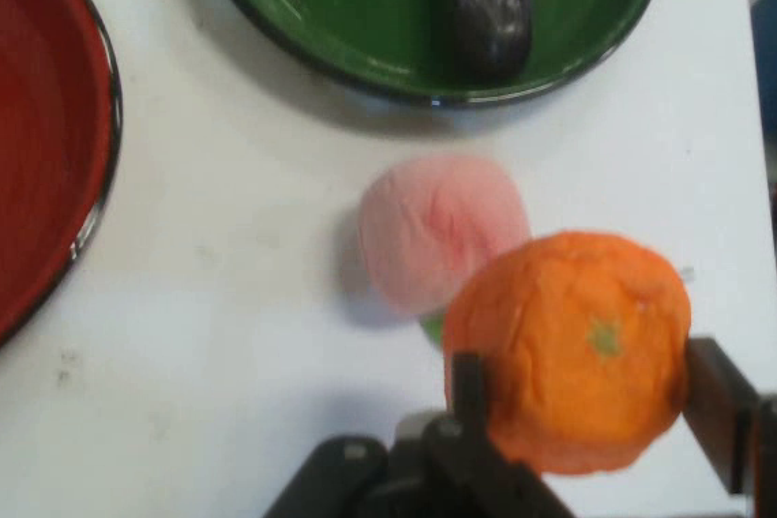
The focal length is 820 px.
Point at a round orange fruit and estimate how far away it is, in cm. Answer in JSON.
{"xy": [575, 319], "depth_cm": 17.1}
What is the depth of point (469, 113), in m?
0.392
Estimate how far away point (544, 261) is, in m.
0.178
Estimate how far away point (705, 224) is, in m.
0.396
